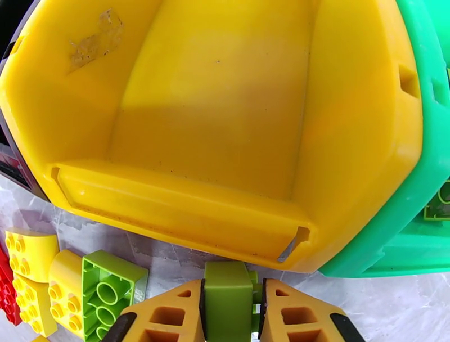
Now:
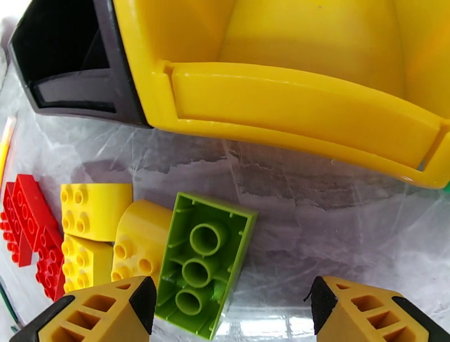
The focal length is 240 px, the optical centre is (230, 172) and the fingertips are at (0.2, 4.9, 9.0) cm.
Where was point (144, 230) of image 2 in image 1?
[68, 278]
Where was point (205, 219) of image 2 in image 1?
[105, 278]
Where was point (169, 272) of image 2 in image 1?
[88, 313]
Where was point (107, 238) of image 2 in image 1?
[44, 280]
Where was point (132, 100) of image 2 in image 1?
[37, 186]
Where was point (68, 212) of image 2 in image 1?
[13, 255]
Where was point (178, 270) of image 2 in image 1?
[94, 312]
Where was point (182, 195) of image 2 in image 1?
[86, 260]
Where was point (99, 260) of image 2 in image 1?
[41, 297]
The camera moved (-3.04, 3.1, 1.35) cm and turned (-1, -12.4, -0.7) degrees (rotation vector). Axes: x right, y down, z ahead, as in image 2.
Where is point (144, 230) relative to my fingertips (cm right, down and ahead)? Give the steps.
Same point in image 1: (68, 278)
Lens distortion: too large to triangulate
Estimated depth ≈ 10.3 cm
Right of the camera ≈ -4.0 cm
Down from the camera ≈ 2.7 cm
Offset = (right, down, depth) - fingertips = (-4.0, 2.7, 10.3) - (0.2, 4.9, 9.0) = (-4.2, -2.2, 1.3) cm
Between the fingers? no
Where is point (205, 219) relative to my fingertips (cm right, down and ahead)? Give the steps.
Same point in image 1: (105, 278)
Lens distortion: too large to triangulate
Estimated depth ≈ 9.8 cm
Right of the camera = (x - centre x) · depth / focal length = (205 - 230) · 9.8 / 240 = -1.0 cm
Down from the camera = (y - centre y) · depth / focal length = (219 - 172) · 9.8 / 240 = 1.9 cm
Offset = (right, down, depth) - fingertips = (-1.0, 1.9, 9.8) - (0.2, 4.9, 9.0) = (-1.2, -3.0, 0.8) cm
Between the fingers? no
